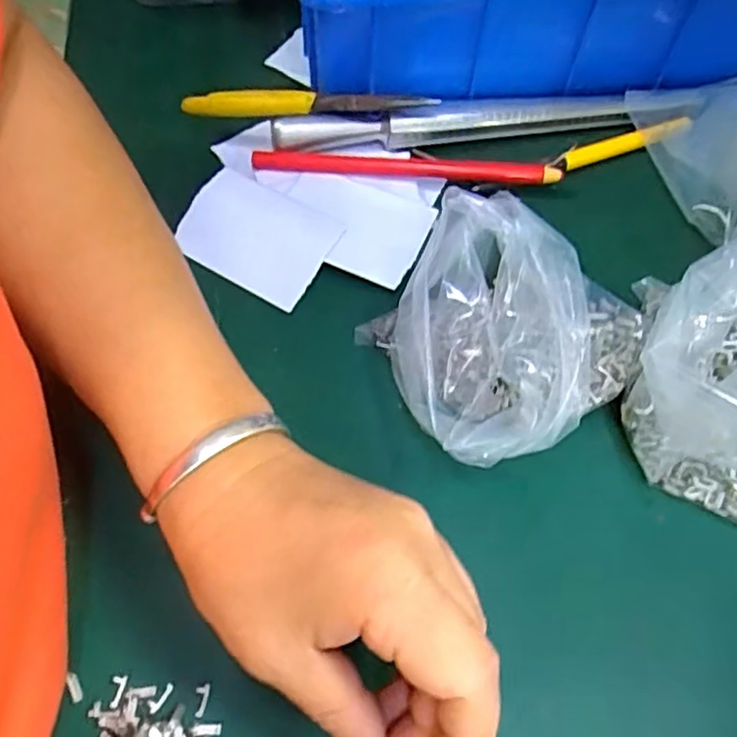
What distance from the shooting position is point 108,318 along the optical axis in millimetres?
223

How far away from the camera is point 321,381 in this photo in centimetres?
30.7

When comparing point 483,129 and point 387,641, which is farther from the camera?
point 483,129

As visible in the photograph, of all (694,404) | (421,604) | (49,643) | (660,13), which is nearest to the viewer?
(421,604)

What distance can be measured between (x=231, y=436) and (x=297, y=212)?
160 mm

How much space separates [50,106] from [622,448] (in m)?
0.268

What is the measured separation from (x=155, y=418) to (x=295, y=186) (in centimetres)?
17.4

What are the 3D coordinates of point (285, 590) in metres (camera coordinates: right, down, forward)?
(-0.023, 0.061, 0.183)

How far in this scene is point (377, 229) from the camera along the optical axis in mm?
329

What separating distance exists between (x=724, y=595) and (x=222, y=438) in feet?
0.691

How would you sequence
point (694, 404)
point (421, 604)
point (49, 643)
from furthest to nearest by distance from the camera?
point (694, 404), point (49, 643), point (421, 604)

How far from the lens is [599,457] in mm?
291

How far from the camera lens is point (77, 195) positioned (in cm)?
23.7

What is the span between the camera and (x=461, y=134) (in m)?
0.358

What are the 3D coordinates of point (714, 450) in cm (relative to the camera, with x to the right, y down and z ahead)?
(14.3, 3.4, 27.3)

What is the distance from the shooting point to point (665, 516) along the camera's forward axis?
0.281m

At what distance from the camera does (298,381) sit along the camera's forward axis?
307 mm

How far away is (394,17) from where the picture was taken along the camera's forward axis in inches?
12.10

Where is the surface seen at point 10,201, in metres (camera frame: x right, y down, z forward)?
(-0.122, -0.057, 0.225)

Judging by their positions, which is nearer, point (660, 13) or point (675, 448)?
point (675, 448)

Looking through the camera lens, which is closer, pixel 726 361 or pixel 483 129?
pixel 726 361

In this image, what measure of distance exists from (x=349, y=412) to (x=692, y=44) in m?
0.272

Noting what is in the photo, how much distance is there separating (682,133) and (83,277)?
31.9 cm
